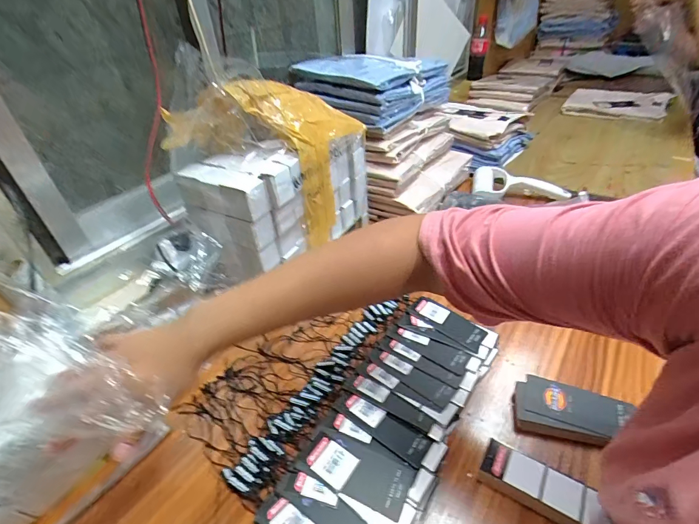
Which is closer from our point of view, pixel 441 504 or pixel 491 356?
pixel 441 504

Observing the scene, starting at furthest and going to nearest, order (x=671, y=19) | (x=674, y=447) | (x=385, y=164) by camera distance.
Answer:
(x=671, y=19)
(x=385, y=164)
(x=674, y=447)

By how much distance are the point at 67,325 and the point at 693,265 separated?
0.525 m

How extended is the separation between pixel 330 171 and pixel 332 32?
40.2 centimetres

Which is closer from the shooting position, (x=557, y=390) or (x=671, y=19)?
(x=557, y=390)

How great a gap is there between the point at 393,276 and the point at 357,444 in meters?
0.191

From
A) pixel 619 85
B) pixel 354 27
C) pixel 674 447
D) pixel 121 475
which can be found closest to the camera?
pixel 674 447

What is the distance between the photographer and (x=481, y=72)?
4.989ft

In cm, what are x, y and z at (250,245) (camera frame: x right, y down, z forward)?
(-12.9, -2.2, 48.2)

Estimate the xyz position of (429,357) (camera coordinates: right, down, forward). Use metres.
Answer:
(0.103, 0.122, 0.470)

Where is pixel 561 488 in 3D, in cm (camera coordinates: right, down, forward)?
(19.7, 21.0, 34.1)

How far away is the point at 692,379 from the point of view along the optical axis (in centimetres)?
20.2

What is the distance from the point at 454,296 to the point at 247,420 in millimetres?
292

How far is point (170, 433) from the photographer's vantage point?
0.431m

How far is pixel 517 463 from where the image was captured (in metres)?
0.362

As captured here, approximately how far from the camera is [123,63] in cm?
59.9

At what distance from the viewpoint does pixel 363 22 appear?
0.797 metres

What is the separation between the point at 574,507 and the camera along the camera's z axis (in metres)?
0.326

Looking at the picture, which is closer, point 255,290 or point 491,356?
point 255,290

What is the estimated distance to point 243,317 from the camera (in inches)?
12.55

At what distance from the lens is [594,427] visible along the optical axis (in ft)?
1.281

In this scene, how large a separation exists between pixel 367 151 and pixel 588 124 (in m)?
0.846

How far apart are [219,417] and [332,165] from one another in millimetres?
384
